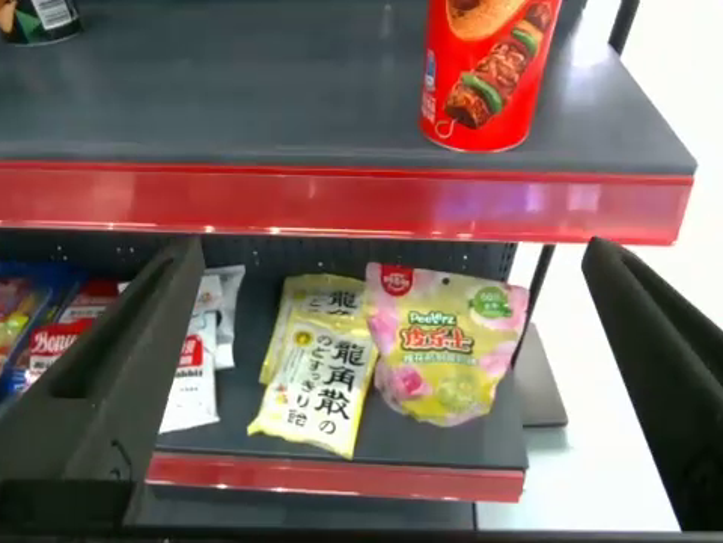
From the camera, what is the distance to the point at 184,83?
35.2 cm

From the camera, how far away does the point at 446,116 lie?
0.872 feet

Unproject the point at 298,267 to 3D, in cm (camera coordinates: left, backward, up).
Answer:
(10.3, -79.0, 0.6)

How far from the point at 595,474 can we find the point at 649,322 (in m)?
1.234

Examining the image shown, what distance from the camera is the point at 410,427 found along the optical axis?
2.053 ft

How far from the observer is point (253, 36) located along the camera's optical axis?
0.423 meters

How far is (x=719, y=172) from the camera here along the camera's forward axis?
1.921 meters

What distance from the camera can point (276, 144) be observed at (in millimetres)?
284

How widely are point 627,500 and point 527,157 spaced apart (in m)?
1.121

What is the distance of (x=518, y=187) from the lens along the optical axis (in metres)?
0.275

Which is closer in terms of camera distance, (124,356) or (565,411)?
(124,356)

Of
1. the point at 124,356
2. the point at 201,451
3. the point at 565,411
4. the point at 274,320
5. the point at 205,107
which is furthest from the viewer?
the point at 565,411

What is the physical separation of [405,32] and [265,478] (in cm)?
52.9

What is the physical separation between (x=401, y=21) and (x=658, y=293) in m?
0.413

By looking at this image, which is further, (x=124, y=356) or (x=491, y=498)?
(x=491, y=498)

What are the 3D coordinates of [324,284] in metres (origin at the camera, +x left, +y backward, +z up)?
(0.060, -0.765, -0.020)

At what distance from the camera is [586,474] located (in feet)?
3.737

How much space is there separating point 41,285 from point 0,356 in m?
0.129

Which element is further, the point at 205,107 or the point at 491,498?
the point at 491,498

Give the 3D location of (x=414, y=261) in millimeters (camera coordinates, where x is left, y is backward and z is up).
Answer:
(-79, -764, 15)

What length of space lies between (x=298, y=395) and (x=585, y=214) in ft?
1.450

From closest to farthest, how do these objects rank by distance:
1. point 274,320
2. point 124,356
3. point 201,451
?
point 124,356 → point 201,451 → point 274,320

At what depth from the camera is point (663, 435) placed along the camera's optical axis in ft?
0.302
